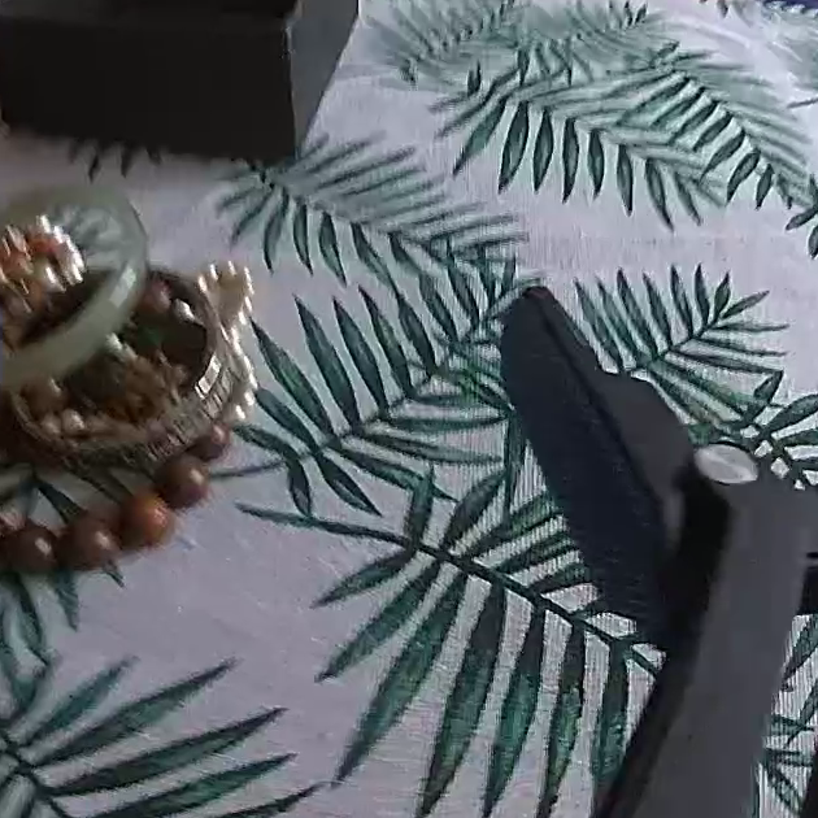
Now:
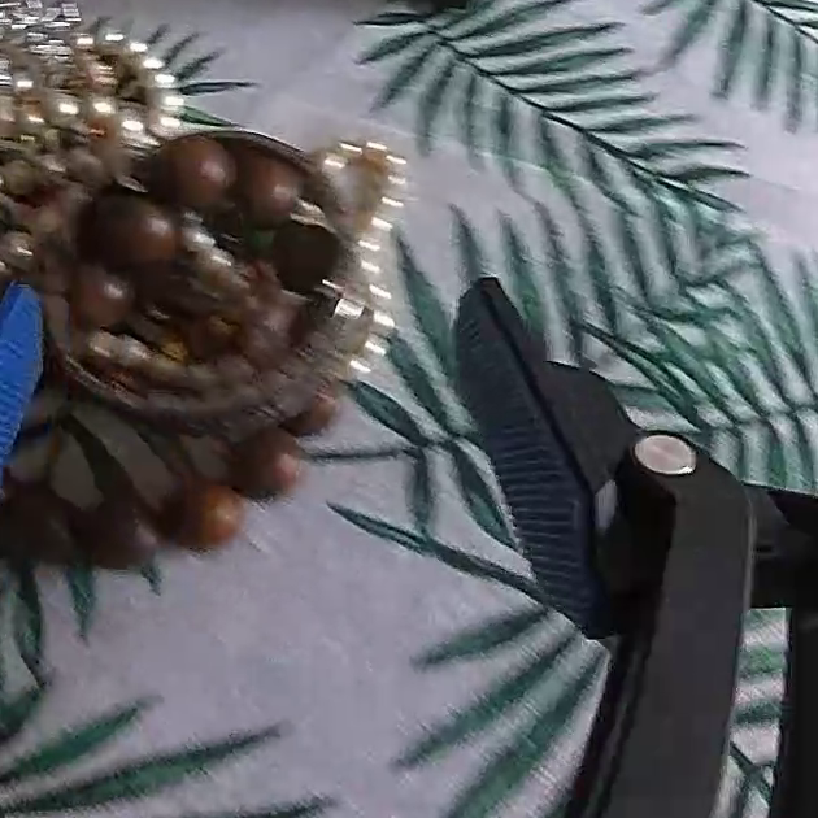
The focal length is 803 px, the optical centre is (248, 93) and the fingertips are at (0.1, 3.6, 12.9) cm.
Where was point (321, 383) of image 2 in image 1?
[210, 419]
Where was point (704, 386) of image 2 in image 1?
[505, 385]
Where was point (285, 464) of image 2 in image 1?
[195, 478]
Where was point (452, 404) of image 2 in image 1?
[313, 427]
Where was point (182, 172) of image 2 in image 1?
[90, 302]
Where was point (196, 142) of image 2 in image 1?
[97, 281]
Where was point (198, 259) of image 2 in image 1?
[112, 358]
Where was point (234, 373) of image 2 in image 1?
[147, 425]
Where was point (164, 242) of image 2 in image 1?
[85, 350]
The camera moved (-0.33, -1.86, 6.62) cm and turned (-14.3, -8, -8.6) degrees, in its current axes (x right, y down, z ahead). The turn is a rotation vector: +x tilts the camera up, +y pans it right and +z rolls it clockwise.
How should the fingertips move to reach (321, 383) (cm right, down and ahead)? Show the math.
In image 1: (210, 419)
Lens distortion: large, but it mostly cancels out here
Corrected for the turn = (210, 419) rotated by (14.3, 8, 8.6) degrees = (291, 203)
Parallax in y = 203 − 383 = -180 px
Pixels from centre = 203 − 93 = 110 px
Depth = (focal length × move down − pixels from centre × move ahead) ÷ parallax = (803 × (-1.86) − 110 × 6.62) ÷ (-180) = (-1493.58 − 728.2) ÷ (-180) = -2221.78 ÷ (-180) = 12.3 cm
Right of the camera ≈ 1.2 cm
Down from the camera ≈ 4.7 cm
Offset = (right, down, depth) − fingertips = (1.2, 4.7, 12.3) − (0.1, 3.6, 12.9) = (1.1, 1.1, -0.6) cm
Would closing now pinch that exact spot? yes
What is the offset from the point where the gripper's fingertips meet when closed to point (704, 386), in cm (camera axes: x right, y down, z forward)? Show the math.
In image 1: (505, 385)
Lens distortion: too large to triangulate
Depth by eye ≈ 13.5 cm
Right of the camera ≈ 9.2 cm
Down from the camera ≈ 5.9 cm
Offset = (right, down, depth) − fingertips = (9.2, 5.9, 13.5) − (0.1, 3.6, 12.9) = (9.1, 2.3, 0.6) cm
Would closing now pinch that exact spot? no
